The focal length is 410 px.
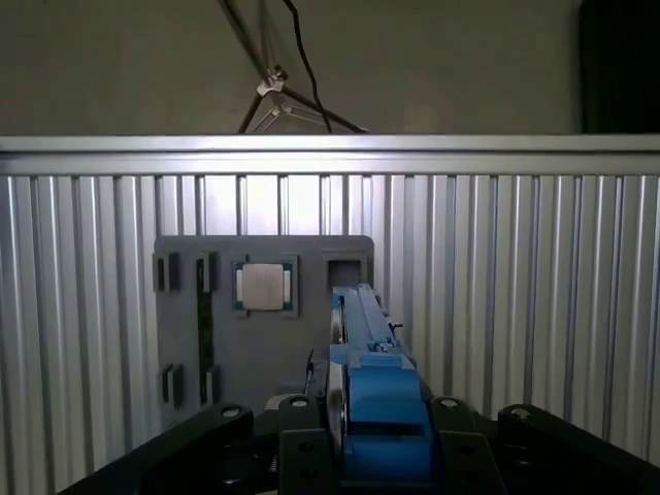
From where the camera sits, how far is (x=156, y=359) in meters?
0.392

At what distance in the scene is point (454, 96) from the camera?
1.153 meters

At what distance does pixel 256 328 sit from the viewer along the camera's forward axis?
0.384 metres

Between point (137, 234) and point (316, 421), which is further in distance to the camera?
point (137, 234)

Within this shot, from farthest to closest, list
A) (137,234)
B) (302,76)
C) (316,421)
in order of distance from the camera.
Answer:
(302,76) → (137,234) → (316,421)

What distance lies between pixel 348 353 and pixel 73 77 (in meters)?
1.387

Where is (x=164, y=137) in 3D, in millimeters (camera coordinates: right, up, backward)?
(-155, 108, -381)

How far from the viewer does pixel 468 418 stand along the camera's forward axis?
0.111m

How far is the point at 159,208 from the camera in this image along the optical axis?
388 millimetres

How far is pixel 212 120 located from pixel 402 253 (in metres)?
0.952

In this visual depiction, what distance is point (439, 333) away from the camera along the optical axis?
39.1 cm

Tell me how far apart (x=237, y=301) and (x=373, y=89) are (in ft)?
3.124

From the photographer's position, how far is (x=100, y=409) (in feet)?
1.294

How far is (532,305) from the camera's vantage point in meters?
0.394

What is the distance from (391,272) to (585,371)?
8.39 inches

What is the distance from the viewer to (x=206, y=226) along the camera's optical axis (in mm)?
384

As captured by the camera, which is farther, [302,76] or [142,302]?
[302,76]

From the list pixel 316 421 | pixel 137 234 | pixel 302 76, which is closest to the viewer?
pixel 316 421

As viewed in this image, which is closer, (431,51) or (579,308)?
(579,308)

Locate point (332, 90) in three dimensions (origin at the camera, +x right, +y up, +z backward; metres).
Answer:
(0.009, 0.460, -1.150)

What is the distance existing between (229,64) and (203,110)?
15.1cm

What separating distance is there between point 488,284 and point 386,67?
933 millimetres

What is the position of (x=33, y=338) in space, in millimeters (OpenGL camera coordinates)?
(-287, -83, -392)
